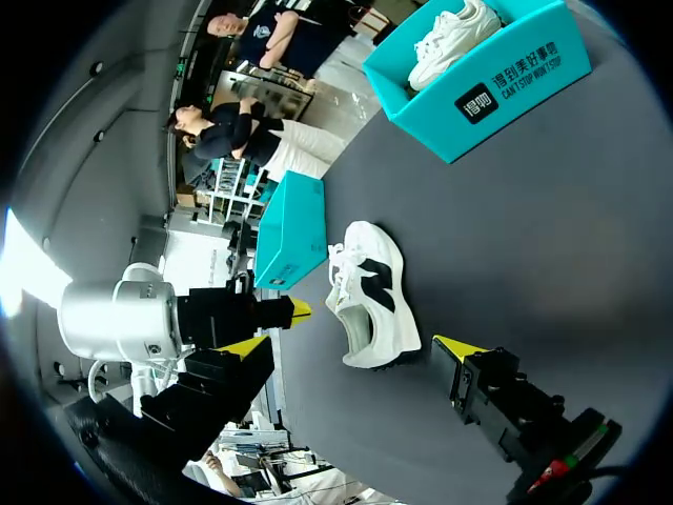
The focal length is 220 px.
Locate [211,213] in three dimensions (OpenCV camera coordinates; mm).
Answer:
(-3068, -998, 4030)

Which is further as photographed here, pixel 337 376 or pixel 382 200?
pixel 337 376

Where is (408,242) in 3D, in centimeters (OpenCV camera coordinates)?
(10.0, -3.0, 39.0)

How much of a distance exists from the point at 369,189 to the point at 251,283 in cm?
36.3

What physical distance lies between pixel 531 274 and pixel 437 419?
26.0 centimetres

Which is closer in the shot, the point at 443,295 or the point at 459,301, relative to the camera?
the point at 459,301

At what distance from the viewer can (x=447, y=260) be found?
0.32 metres

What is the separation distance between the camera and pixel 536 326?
188 millimetres

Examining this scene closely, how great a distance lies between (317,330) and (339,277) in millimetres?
338

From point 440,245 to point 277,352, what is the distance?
0.91m

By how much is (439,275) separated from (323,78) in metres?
1.50

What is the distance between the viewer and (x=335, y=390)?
1.658 ft

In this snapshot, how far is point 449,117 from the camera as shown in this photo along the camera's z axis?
0.24m

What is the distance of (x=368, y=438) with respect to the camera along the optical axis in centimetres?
37.7

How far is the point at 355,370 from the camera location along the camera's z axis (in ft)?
1.49

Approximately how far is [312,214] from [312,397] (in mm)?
586

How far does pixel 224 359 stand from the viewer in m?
0.07

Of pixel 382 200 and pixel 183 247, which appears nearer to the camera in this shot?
pixel 382 200

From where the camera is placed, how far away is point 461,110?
226 millimetres

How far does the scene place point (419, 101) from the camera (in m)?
0.22

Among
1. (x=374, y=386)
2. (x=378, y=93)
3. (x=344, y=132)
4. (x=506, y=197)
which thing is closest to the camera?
(x=506, y=197)

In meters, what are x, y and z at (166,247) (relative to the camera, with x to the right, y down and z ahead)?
(-4.103, -0.247, 3.584)

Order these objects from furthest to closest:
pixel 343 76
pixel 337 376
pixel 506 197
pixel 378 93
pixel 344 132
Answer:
pixel 344 132, pixel 343 76, pixel 337 376, pixel 378 93, pixel 506 197
